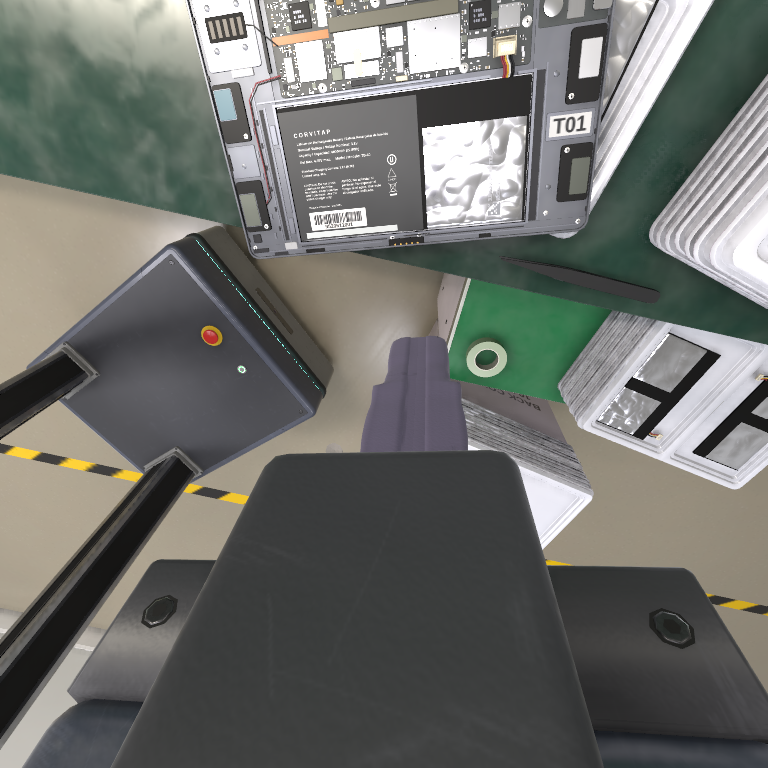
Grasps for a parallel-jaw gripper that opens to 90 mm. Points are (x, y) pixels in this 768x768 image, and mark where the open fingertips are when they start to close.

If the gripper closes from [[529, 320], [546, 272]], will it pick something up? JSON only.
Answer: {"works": false, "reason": "finger_hits_object"}

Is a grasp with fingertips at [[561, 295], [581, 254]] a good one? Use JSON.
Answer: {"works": true}

